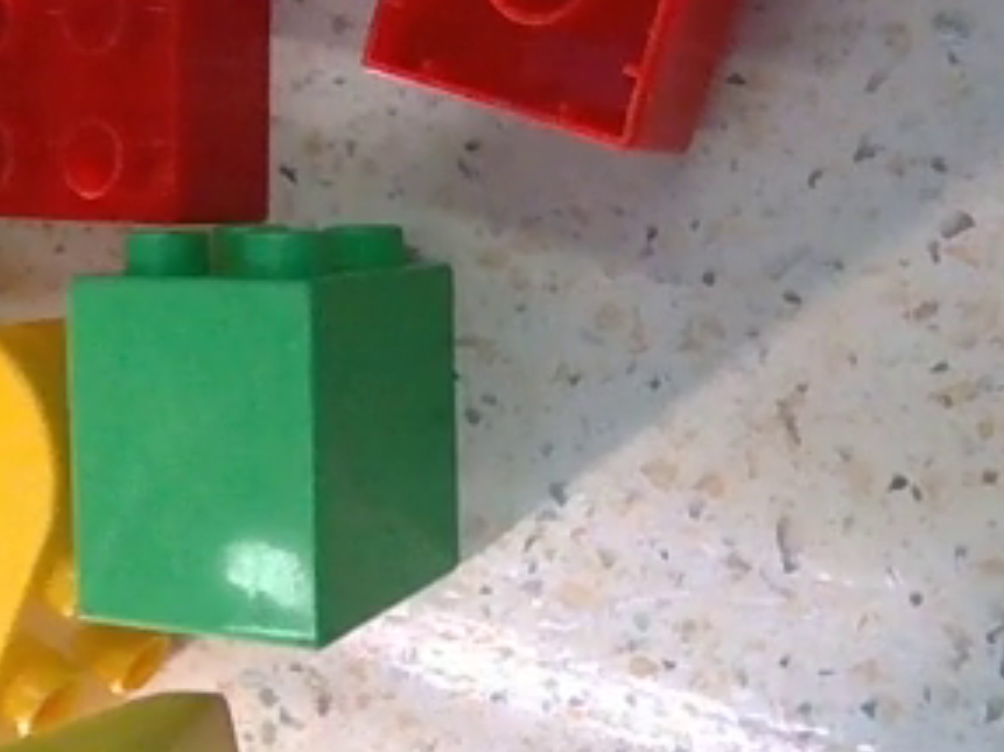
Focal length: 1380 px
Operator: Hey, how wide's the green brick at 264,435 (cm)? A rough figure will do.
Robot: 4 cm
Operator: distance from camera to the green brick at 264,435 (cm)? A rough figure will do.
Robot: 14 cm
